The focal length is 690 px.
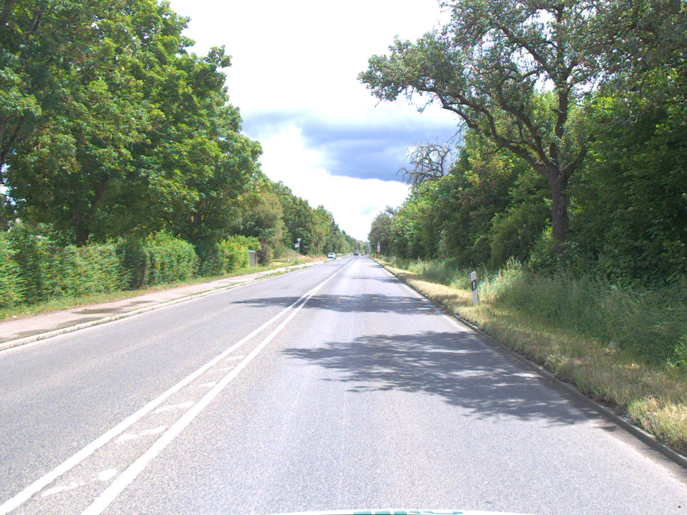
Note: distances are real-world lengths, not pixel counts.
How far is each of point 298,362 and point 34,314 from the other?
11794mm

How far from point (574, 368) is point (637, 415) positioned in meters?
2.06

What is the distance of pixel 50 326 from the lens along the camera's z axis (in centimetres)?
1595

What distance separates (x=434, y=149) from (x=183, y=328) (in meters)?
29.9

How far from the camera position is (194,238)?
45.8 meters

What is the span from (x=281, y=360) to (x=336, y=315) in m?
7.82

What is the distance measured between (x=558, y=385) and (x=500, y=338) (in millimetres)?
3810

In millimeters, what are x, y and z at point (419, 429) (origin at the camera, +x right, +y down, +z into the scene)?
(673, 1442, 6084)

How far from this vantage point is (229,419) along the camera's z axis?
6427 millimetres

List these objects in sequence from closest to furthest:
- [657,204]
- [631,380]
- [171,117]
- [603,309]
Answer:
[631,380] → [603,309] → [657,204] → [171,117]

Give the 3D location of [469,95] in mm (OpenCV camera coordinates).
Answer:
(3991, -4883, 21726)

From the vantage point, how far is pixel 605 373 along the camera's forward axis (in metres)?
7.55

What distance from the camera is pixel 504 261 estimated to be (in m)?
29.7

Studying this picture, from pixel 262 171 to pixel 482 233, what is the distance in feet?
56.7

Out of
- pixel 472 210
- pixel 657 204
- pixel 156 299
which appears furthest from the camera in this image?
pixel 472 210

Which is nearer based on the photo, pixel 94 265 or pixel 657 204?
pixel 657 204

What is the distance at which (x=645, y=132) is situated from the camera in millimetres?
13377

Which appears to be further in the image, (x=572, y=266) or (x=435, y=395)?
(x=572, y=266)

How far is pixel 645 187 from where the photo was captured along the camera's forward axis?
14.8 m

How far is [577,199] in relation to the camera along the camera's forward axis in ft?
77.9

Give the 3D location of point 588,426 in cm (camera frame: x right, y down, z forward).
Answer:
(220, 144, 613)

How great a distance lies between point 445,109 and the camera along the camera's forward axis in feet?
76.9

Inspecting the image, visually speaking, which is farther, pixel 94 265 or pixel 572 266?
pixel 94 265
